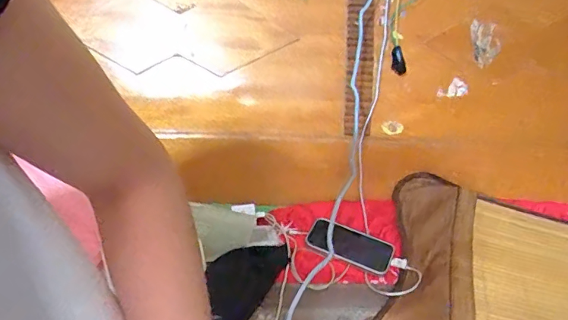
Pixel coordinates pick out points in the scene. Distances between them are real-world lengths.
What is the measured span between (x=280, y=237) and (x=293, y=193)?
0.379 feet

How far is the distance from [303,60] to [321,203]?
0.893 ft

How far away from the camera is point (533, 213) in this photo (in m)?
0.829

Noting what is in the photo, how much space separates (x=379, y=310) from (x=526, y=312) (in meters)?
0.197

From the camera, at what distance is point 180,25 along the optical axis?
34.55 inches

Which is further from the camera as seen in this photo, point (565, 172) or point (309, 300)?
point (565, 172)

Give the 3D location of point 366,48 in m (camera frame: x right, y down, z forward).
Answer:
(0.156, -0.210, 0.881)

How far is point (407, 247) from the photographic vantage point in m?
0.803

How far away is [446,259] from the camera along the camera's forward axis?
74.5cm

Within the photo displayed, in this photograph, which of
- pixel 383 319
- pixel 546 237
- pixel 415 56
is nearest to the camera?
pixel 383 319

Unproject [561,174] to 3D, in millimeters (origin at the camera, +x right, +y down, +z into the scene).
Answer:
(519, 27, 874)

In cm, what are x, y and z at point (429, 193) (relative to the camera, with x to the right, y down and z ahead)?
(26.9, 6.1, 86.3)

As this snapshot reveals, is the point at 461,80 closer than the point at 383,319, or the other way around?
the point at 383,319

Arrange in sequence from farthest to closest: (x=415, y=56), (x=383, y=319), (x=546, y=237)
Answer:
(x=415, y=56) > (x=546, y=237) > (x=383, y=319)

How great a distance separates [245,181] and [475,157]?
44.4cm

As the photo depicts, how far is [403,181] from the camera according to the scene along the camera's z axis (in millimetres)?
878

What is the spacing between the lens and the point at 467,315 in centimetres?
63.7

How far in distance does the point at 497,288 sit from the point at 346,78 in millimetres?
435

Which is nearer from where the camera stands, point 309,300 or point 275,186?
point 309,300

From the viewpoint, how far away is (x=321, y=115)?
2.917ft

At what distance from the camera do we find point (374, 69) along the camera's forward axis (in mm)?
867

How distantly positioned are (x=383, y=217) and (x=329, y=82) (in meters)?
0.270

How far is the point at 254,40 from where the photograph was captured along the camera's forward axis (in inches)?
34.73
